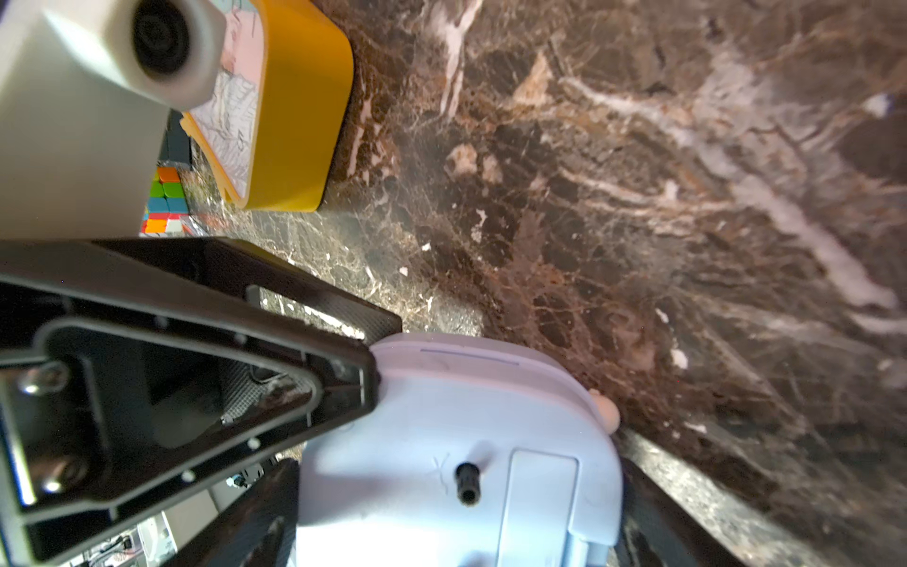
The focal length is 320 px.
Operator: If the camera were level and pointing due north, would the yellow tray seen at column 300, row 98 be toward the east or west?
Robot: west
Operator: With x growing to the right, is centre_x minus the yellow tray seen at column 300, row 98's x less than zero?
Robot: no
